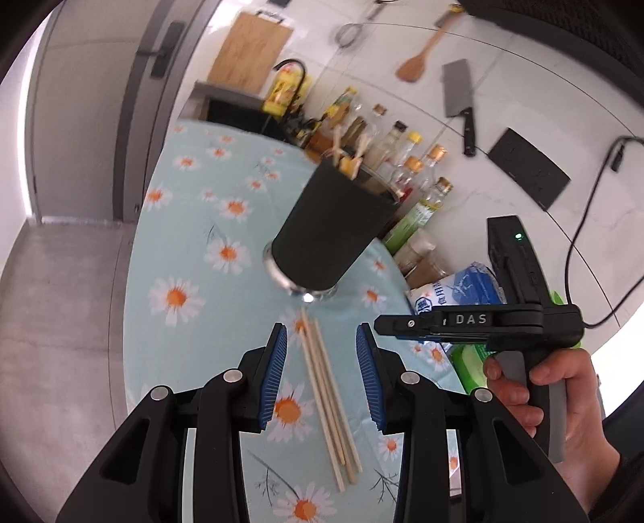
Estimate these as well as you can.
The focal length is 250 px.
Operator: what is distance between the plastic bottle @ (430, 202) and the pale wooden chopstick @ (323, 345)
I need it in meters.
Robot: 0.365 m.
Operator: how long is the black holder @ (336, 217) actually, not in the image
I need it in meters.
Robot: 0.197 m.
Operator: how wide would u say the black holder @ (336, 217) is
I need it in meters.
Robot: 0.098 m.
